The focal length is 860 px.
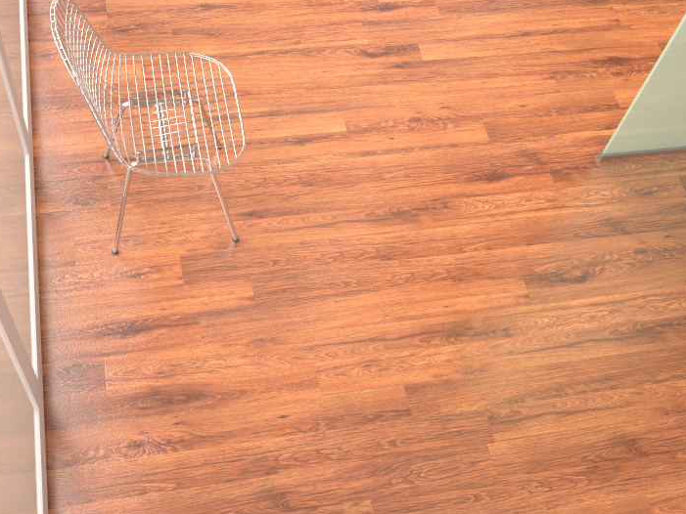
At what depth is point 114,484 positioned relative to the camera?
104 inches

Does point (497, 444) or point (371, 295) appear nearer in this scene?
point (497, 444)

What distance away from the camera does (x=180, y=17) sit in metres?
3.80

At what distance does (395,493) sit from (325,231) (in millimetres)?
1033

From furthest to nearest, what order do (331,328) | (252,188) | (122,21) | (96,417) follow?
1. (122,21)
2. (252,188)
3. (331,328)
4. (96,417)

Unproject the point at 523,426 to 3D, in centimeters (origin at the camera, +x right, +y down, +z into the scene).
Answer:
(61, 58, 294)

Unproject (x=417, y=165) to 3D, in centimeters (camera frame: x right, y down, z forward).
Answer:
(30, -37, 351)

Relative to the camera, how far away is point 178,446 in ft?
8.99

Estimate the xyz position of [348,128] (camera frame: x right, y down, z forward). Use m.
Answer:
(0.02, -0.53, 3.57)

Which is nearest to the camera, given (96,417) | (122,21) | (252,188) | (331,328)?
(96,417)

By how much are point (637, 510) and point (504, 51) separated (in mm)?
2071

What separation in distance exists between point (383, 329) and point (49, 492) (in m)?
1.25

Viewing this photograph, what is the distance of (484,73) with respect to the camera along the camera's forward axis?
384 cm

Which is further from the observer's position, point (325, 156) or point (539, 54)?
point (539, 54)

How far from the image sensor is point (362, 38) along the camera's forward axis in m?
3.87

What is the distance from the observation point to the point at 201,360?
9.57 ft

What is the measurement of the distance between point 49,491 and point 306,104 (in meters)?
1.86

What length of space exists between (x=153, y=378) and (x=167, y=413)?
14 cm

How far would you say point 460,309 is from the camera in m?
3.16

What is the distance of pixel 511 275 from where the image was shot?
10.7 feet

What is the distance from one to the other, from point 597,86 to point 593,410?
1.56 meters

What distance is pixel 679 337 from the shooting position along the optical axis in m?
3.22

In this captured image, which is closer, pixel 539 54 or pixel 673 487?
pixel 673 487
